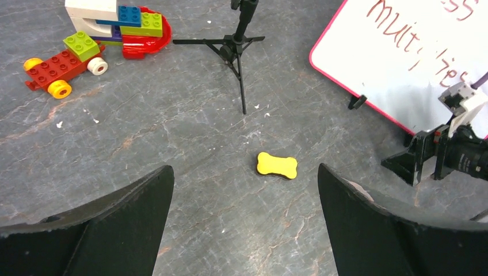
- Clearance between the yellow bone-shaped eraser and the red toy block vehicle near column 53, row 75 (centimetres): 28.0
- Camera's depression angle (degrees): 65
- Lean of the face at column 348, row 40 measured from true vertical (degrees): 51
